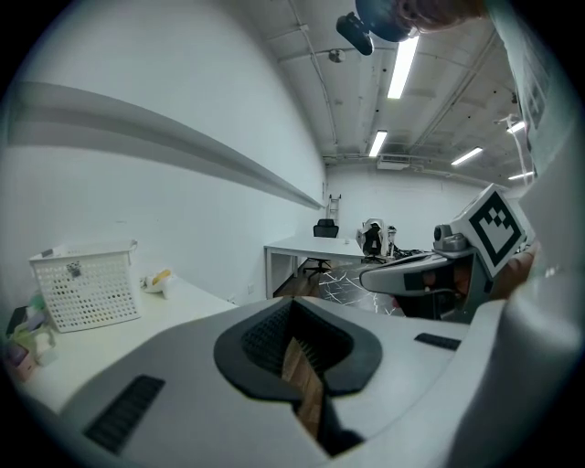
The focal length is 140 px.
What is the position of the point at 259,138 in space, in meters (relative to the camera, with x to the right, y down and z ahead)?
(-0.261, -0.739, 0.985)

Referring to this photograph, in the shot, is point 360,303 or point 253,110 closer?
point 360,303

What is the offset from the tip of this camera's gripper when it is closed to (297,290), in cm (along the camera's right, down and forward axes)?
(8.2, 82.8, 177.9)

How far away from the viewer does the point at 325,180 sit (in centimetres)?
452.4

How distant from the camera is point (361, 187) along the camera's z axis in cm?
429.6

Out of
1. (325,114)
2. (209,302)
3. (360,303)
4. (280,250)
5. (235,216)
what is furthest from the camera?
(325,114)

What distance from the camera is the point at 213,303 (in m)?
0.41

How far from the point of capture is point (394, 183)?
3853 millimetres

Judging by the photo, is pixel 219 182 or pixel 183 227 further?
pixel 219 182

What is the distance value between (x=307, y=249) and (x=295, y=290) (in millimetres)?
876

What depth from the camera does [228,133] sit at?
68.7 centimetres

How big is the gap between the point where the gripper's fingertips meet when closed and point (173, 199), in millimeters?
800

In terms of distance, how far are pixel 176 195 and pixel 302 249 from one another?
1099mm

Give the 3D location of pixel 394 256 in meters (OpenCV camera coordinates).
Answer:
(2.917, 0.767, 3.330)

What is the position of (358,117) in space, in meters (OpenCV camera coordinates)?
(1.467, -2.440, 2.326)

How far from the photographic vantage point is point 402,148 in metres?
3.21

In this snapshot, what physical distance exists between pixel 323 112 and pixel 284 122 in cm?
144.1

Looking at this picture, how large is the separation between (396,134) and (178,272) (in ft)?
15.89

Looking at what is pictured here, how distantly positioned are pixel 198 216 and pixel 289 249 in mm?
875

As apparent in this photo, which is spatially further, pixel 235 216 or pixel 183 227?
pixel 235 216

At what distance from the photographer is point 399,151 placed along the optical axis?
3370 millimetres

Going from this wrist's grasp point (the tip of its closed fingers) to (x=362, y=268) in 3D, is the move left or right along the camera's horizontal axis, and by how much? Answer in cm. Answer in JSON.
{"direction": "right", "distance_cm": 49.5}

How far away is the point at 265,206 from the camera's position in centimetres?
144.6

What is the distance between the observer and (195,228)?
715 millimetres

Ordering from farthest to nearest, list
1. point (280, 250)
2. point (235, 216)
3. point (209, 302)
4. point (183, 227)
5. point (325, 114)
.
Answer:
point (325, 114) > point (280, 250) > point (235, 216) > point (183, 227) > point (209, 302)

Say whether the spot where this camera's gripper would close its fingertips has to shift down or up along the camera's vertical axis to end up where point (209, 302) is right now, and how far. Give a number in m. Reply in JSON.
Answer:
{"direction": "down", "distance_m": 0.206}

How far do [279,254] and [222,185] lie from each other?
117.4 cm
